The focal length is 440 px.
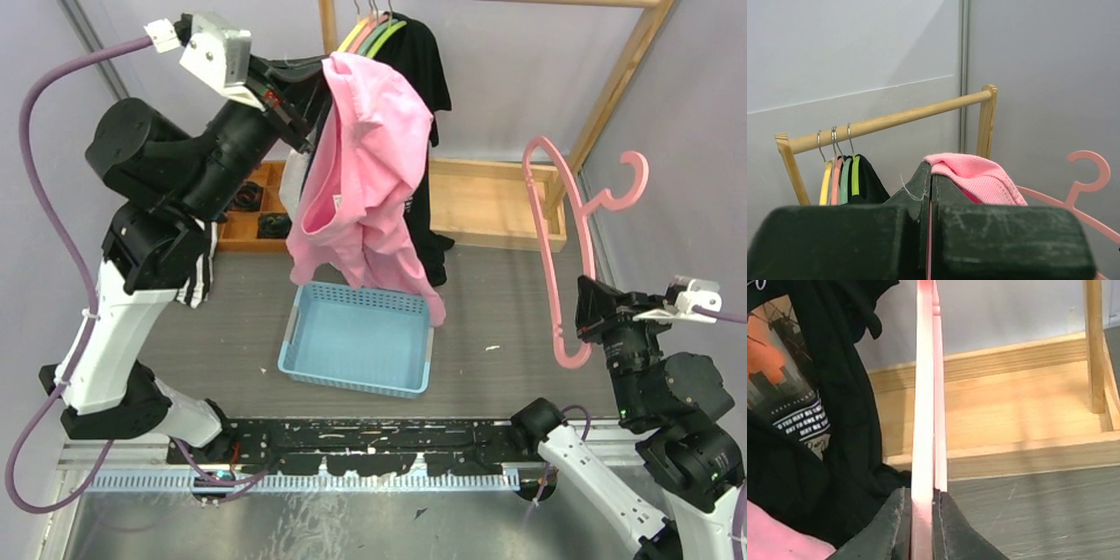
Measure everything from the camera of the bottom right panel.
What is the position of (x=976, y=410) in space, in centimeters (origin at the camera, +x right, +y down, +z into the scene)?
(7.1, -1.4, 73.2)

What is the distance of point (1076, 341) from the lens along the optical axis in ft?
2.363

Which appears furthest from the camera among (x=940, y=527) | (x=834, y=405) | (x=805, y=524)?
(x=834, y=405)

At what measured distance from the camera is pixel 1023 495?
0.594 meters

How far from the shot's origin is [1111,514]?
21.19 inches

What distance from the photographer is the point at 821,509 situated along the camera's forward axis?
0.556m

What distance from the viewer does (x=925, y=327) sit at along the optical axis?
175mm

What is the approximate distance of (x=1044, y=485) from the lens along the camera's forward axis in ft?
1.954

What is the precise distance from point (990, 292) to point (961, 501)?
37.8 cm

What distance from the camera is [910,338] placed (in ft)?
2.775

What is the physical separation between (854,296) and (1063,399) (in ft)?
1.150

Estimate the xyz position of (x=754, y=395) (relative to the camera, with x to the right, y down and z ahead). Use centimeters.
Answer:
(-22.4, -3.1, 55.1)

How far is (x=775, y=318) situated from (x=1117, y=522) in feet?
1.633

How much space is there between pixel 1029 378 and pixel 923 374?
2.014ft

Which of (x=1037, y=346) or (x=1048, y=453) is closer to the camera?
(x=1048, y=453)

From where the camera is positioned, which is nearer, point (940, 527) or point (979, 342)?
point (940, 527)

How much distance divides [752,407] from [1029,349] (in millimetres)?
441

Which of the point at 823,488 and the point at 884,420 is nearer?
the point at 823,488

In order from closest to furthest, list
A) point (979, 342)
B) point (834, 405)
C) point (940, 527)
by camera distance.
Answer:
point (940, 527), point (834, 405), point (979, 342)

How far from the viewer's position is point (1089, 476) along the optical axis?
0.586m

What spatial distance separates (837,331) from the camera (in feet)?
2.002

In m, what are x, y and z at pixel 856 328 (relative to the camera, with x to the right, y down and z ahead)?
(-0.117, -0.138, 0.680)

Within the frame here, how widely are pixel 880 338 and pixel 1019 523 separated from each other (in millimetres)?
452
